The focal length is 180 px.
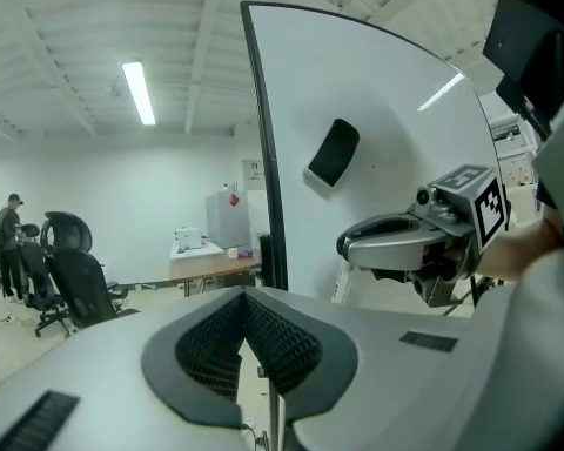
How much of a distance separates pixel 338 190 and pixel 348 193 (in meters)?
0.020

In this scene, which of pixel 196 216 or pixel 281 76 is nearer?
pixel 281 76

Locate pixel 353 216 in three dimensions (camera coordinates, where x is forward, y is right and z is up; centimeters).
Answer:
(31.7, 12.7, 1.3)

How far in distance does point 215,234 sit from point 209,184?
0.976m

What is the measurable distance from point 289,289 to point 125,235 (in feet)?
10.413

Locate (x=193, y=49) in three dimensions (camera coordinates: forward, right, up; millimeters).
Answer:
(1163, -861, 1860)

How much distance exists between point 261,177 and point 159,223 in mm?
2071

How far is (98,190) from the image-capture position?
1910 millimetres

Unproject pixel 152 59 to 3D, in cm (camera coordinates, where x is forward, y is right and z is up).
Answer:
(107.4, -134.9, 180.6)

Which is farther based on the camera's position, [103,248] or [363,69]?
[103,248]

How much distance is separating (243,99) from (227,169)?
52.30 inches

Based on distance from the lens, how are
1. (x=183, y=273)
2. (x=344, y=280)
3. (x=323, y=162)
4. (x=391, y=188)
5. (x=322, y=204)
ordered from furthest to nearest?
(x=183, y=273)
(x=391, y=188)
(x=322, y=204)
(x=323, y=162)
(x=344, y=280)

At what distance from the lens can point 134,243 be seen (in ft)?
7.566

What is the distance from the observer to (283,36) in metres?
0.265

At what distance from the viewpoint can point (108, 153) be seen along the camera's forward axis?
194.5cm

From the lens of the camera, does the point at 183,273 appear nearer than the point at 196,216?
Yes

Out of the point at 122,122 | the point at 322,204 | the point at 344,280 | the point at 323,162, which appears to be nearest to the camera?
the point at 344,280

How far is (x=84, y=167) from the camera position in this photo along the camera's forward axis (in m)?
1.719

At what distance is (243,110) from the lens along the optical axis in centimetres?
262.6

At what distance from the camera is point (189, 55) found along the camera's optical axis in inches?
48.15

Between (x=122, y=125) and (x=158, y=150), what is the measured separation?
0.878 m

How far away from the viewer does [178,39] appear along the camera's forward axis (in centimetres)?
96.4

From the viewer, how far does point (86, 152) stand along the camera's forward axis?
5.600 feet
